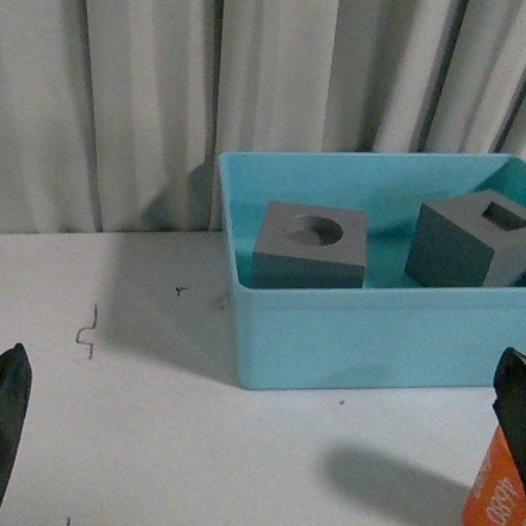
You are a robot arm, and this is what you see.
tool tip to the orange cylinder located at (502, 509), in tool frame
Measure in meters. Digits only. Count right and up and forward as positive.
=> +0.159, -0.215, +0.112
